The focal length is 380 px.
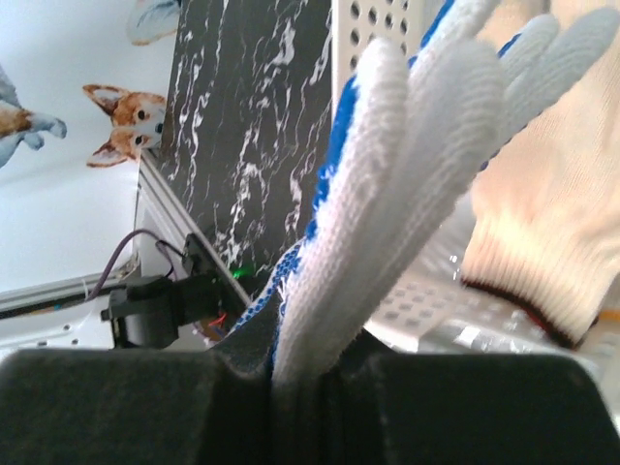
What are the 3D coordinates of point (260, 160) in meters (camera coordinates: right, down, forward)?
(-0.057, -0.087, 0.432)

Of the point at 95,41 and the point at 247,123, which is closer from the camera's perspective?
the point at 247,123

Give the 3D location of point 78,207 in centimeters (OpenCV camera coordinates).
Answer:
(-41.9, -5.2, 68.1)

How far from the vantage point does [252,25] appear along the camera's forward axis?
0.405 m

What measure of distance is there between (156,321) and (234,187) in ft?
0.612

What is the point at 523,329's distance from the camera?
0.656 feet

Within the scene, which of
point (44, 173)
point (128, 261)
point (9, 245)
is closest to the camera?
point (44, 173)

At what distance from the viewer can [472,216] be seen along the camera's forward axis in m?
0.258

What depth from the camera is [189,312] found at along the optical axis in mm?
496

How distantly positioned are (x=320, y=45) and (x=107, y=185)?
20.50 inches

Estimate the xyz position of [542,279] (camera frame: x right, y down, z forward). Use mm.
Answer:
(123, 23, 200)

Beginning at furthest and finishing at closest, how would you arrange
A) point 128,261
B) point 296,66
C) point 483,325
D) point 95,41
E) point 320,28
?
point 128,261 → point 95,41 → point 296,66 → point 320,28 → point 483,325

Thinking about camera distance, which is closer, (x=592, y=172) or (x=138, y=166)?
(x=592, y=172)

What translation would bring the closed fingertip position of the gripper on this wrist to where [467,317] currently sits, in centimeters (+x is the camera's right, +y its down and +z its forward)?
(9.0, 2.5, 6.2)

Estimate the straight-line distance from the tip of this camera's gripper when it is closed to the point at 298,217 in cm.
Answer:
25.2

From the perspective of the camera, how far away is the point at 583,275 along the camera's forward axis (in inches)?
7.17

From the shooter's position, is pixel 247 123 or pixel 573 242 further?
pixel 247 123

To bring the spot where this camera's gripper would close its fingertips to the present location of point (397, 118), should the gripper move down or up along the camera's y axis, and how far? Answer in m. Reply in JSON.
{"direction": "up", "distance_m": 0.037}

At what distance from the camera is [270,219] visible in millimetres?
435

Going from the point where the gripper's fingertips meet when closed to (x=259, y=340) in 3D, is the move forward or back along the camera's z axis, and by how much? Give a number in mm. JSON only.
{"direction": "back", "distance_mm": 65}

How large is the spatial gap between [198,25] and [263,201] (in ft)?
0.827

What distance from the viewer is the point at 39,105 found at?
0.540 meters

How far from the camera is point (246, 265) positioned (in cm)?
48.9

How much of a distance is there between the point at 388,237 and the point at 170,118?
1.963ft

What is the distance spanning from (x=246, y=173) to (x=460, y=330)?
0.324 meters

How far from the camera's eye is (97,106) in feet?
1.930
